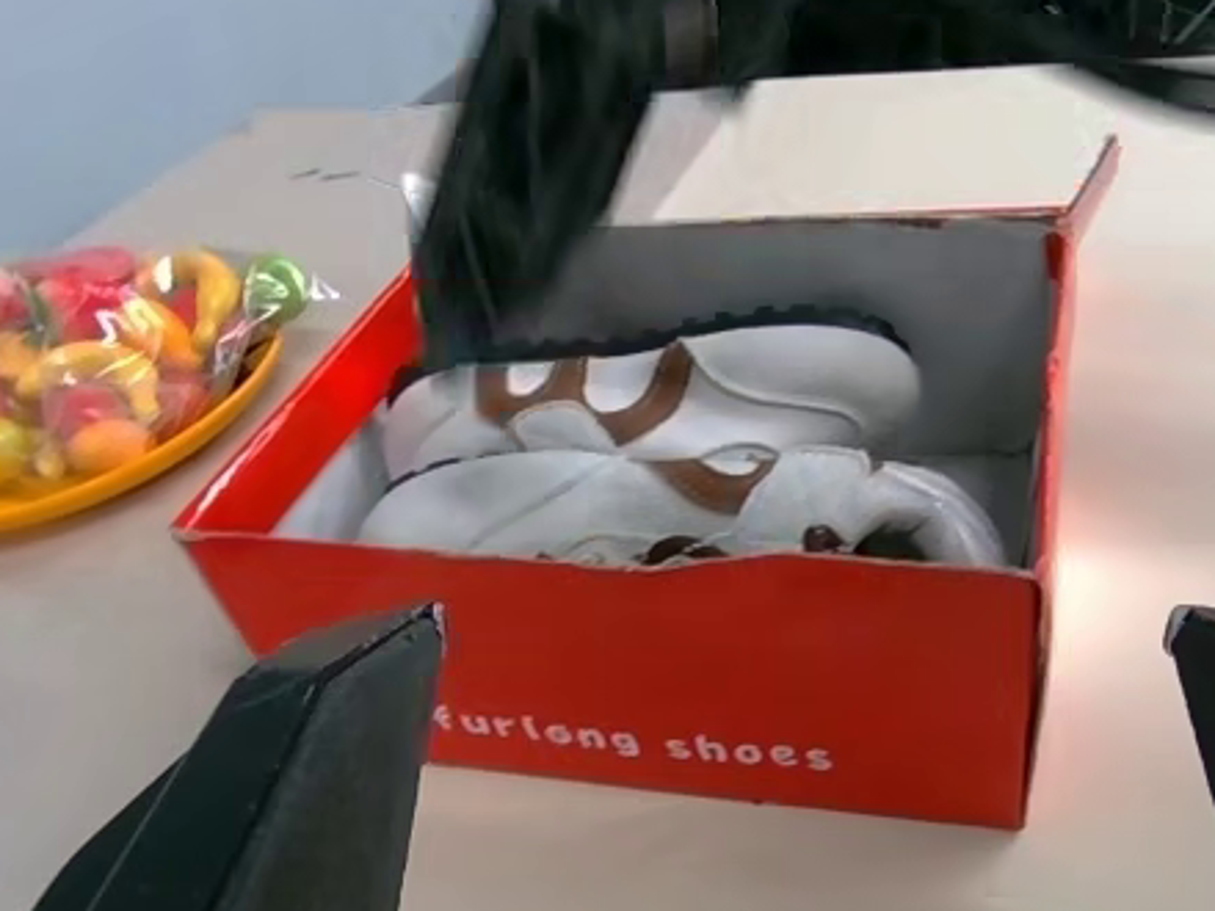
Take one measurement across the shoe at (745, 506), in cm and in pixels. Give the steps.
Physical span ≈ 15.1 cm
Endpoints: (376, 506), (976, 506)
Apparent span = 976 - 376 = 600 px
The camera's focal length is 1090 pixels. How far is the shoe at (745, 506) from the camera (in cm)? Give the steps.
Distance from the camera = focal length * physical span / apparent span = 1090 * 15.1 / 600 = 27.4 cm
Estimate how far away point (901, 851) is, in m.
0.251
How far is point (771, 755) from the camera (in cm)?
24.9
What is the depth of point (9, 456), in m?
0.411
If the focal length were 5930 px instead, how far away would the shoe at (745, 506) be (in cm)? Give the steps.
Distance from the camera = focal length * physical span / apparent span = 5930 * 15.1 / 600 = 149.2 cm
